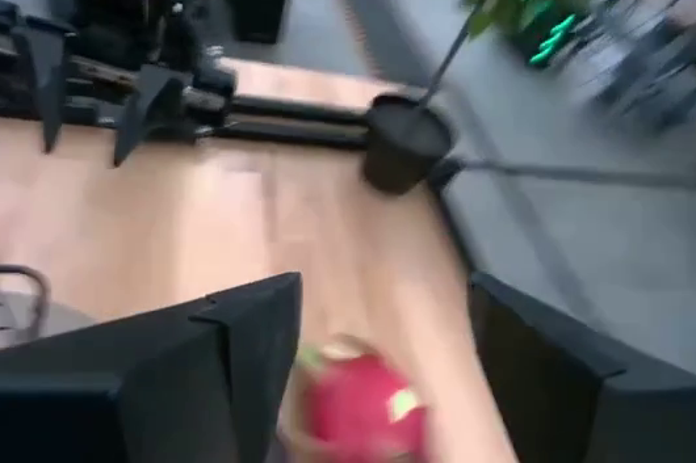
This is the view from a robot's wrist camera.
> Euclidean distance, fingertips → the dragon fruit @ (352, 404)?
24.8 centimetres
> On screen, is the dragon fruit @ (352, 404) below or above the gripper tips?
below
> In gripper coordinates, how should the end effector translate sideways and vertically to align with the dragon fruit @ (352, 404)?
0.4 centimetres left; 18.6 centimetres down
